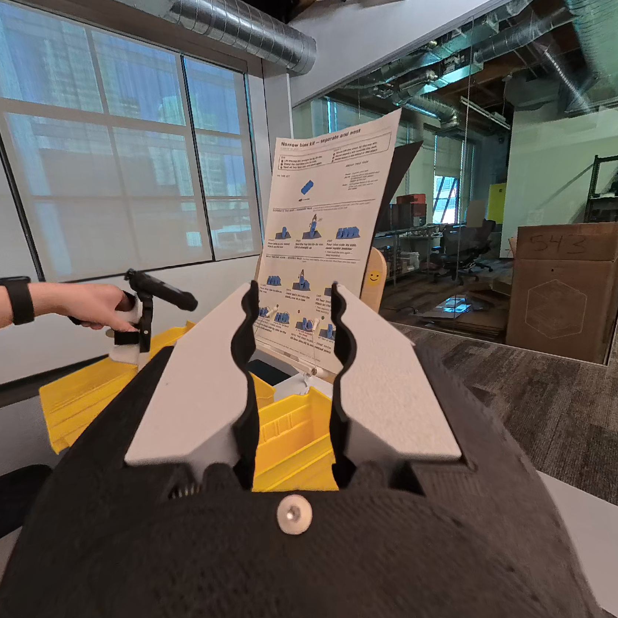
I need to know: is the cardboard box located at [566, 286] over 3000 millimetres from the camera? No
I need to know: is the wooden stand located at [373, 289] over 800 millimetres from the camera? No
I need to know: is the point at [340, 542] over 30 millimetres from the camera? Yes
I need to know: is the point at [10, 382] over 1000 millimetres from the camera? Yes
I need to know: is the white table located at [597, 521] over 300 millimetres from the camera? Yes
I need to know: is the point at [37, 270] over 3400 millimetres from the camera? No
